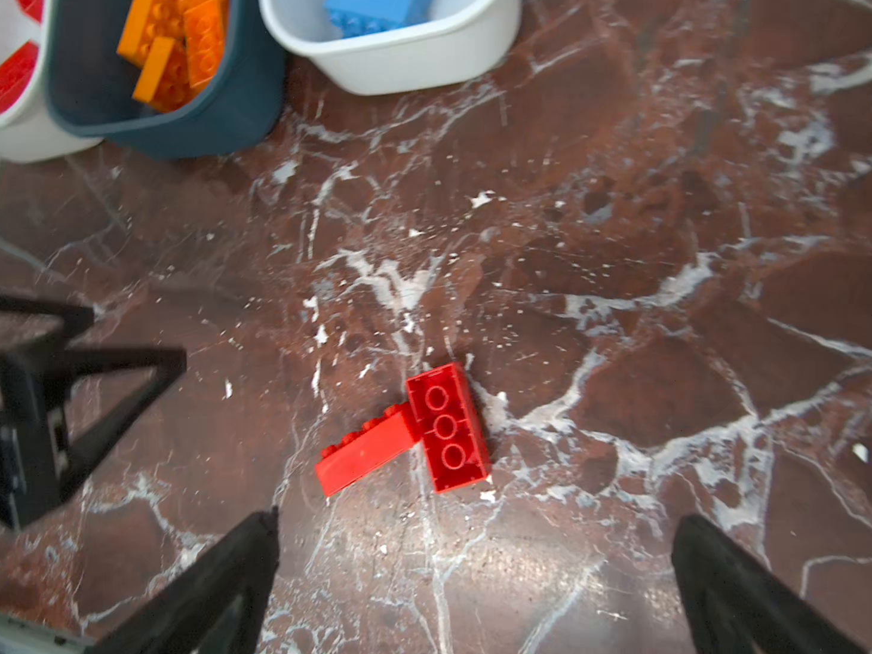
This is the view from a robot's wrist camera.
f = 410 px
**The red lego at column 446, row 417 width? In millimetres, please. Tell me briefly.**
The width across the red lego at column 446, row 417 works out to 36 mm.

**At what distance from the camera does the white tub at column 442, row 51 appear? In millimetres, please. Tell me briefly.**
The white tub at column 442, row 51 sits 242 mm from the camera.

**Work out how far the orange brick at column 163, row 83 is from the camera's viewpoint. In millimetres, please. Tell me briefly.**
The orange brick at column 163, row 83 appears at a camera distance of 315 mm.

